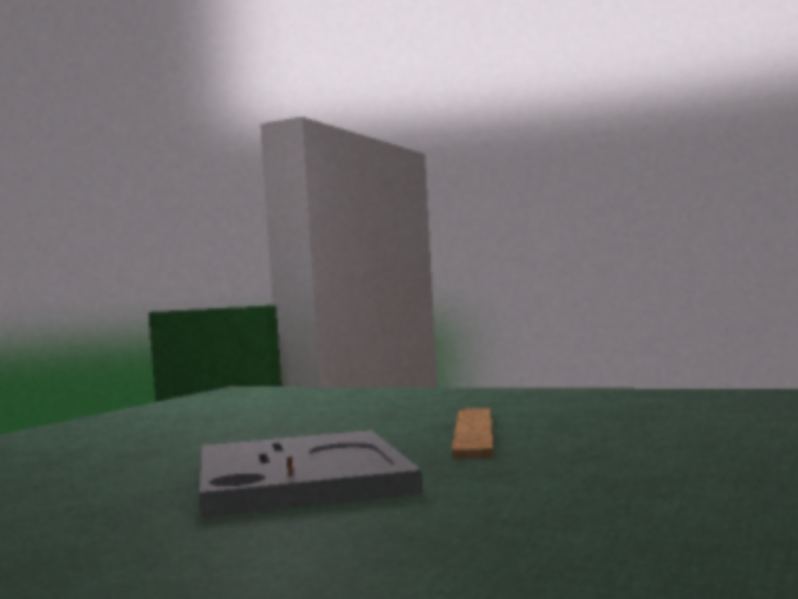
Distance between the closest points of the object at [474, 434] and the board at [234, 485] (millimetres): 50
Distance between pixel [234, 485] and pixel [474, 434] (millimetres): 238
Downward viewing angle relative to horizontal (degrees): 1
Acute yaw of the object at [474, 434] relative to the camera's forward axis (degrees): 6
